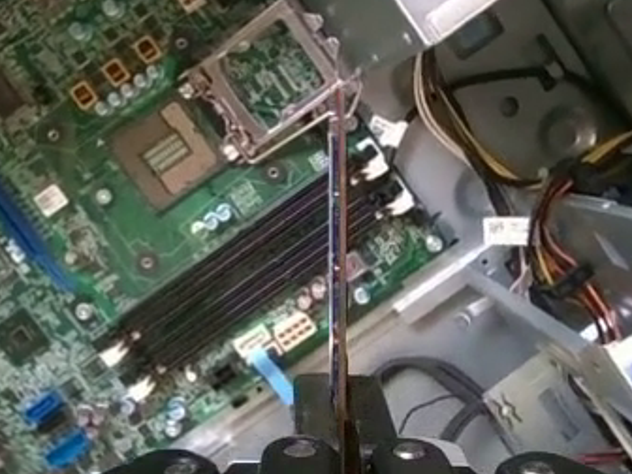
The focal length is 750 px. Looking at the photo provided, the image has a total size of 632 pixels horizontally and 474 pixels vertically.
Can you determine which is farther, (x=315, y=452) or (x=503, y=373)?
(x=503, y=373)

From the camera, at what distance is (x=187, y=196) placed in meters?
0.354

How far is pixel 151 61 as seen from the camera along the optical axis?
0.337 meters

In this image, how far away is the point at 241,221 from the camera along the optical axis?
35.8 centimetres

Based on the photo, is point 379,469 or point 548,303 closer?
point 379,469

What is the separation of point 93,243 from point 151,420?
0.092 metres

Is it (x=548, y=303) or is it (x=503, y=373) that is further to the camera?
(x=503, y=373)

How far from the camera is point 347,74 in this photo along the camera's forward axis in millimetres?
326

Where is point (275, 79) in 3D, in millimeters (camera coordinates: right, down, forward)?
(-19, -75, 349)

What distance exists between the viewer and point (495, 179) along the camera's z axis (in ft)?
1.189

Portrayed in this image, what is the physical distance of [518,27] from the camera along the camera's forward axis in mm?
365

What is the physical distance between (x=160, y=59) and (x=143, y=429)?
0.594 feet

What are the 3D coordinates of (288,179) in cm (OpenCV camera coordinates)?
(-1.3, -2.8, 35.7)

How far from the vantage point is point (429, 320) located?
38.7 centimetres

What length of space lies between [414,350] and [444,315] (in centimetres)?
2.4

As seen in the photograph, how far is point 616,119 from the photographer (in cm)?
37.3
